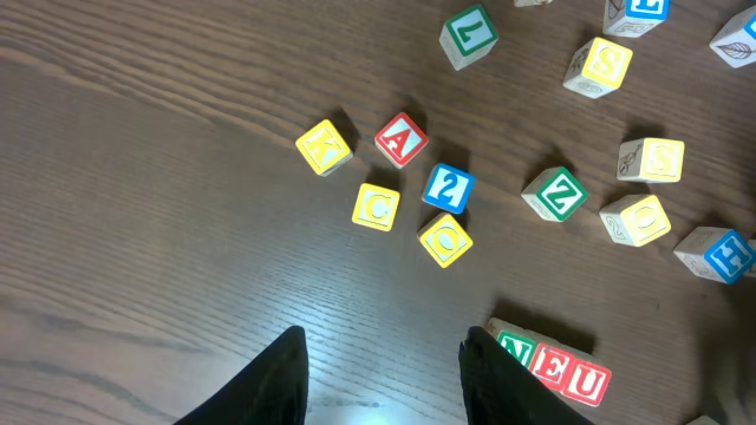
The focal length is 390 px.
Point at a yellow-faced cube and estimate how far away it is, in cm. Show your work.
Position in the image: (444, 240)
Opposite edges: (431, 222), (458, 256)
Span in the image = sqrt((458 - 431)**2 + (256 - 222)**2) = 43 px
Actual span ~ 3.2 cm
Distance = focal length * actual span / span in the image = 390 * 3.2 / 43 = 29.0 cm
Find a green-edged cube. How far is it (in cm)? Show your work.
Position in the image: (555, 195)
Opposite edges: (538, 177), (572, 211)
Span in the image = sqrt((572 - 538)**2 + (211 - 177)**2) = 48 px
Actual span ~ 3.5 cm
Distance = focal length * actual span / span in the image = 390 * 3.5 / 48 = 28.4 cm
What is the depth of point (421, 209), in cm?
31.0
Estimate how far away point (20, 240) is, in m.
0.314
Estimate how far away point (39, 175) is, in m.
0.312
